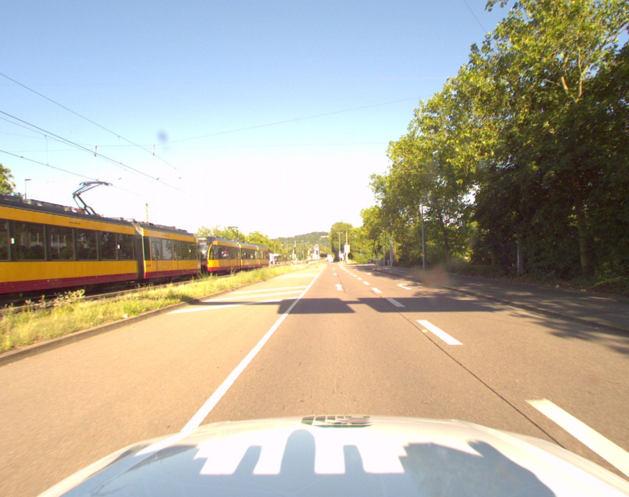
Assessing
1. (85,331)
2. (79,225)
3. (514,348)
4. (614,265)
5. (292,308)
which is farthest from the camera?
(79,225)

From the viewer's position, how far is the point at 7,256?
14370mm

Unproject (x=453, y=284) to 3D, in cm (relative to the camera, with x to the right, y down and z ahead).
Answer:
(761, 193, 2263)

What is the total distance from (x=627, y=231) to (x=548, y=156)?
11.8ft

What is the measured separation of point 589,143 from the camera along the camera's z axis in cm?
1357

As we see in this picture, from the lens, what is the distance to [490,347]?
6.97 metres

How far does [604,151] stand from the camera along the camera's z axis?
43.9ft

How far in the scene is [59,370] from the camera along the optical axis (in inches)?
231

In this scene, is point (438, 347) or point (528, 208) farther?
point (528, 208)

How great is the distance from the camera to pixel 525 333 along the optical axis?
325 inches

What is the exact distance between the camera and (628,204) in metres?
13.5

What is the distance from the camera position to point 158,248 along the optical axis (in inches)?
1043

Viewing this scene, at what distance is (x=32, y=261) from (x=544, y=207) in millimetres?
18736

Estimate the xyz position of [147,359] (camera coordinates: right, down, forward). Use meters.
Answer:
(-2.52, 1.67, 6.48)

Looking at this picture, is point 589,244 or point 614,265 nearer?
point 614,265

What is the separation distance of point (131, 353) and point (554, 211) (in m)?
14.6

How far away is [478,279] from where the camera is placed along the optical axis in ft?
82.5

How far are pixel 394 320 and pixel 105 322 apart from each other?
6.50m

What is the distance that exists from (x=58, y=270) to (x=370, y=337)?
46.7 ft

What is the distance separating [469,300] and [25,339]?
1317 cm

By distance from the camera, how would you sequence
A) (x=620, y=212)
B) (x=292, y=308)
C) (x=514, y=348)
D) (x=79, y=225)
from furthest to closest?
1. (x=79, y=225)
2. (x=620, y=212)
3. (x=292, y=308)
4. (x=514, y=348)

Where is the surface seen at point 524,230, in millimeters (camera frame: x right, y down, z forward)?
(10445, -854, 20505)

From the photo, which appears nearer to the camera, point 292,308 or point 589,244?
point 292,308
